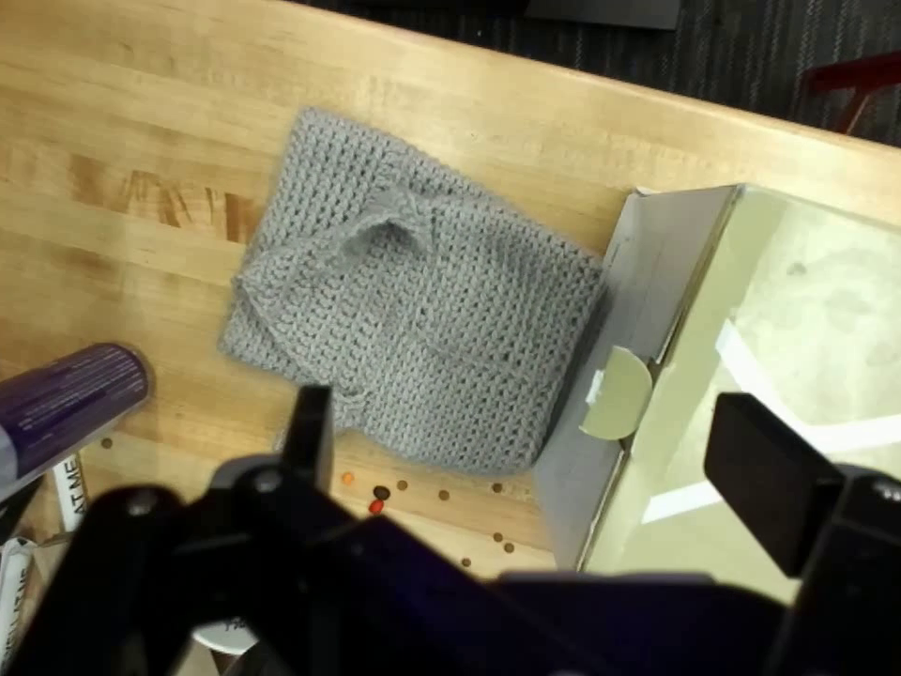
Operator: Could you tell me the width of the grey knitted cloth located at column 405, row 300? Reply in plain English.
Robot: The grey knitted cloth located at column 405, row 300 has a width of 18.3 centimetres.
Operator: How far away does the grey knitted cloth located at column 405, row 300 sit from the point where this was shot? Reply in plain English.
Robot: Relative to the camera, the grey knitted cloth located at column 405, row 300 sits at a depth of 36.6 centimetres.
